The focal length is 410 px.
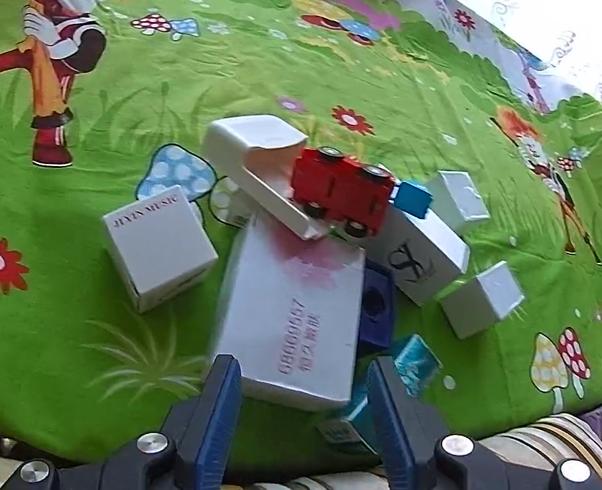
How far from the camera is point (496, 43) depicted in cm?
60.4

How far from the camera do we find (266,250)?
0.648 feet

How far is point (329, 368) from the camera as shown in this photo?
7.17 inches

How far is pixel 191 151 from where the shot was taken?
0.827 feet

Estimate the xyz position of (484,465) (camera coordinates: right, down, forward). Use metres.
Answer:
(0.037, 0.044, 0.068)

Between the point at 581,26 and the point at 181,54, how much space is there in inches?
32.61

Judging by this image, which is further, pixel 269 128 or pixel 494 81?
pixel 494 81

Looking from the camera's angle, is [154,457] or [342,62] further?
[342,62]

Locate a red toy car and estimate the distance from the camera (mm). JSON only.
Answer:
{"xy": [342, 192], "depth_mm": 211}

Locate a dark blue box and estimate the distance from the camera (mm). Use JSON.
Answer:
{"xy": [378, 308], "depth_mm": 226}

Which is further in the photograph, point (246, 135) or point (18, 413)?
point (246, 135)

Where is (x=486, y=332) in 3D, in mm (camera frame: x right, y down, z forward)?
(142, 66, 285)

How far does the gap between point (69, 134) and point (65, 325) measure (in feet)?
0.408

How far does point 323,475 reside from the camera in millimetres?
196

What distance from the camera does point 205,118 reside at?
27.3 cm

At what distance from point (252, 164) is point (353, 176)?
5.2 cm

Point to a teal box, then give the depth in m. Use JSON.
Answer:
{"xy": [415, 361], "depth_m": 0.207}

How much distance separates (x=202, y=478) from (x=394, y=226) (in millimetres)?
194

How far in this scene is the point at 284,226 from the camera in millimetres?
209

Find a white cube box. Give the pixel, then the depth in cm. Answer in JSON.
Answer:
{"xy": [160, 248], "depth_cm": 17.0}

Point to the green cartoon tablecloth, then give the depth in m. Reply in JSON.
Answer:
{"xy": [57, 331], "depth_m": 0.168}

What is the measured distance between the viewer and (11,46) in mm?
204
